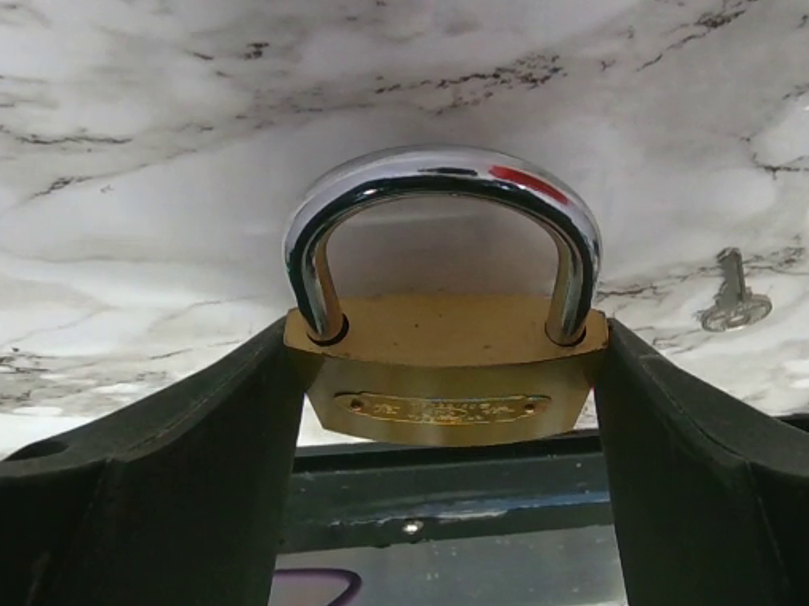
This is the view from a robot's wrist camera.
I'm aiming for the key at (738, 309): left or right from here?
Right, judging by the image.

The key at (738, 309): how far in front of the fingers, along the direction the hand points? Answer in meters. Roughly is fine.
0.02 m more.

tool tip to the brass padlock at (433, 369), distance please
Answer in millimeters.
It measures 20 mm.

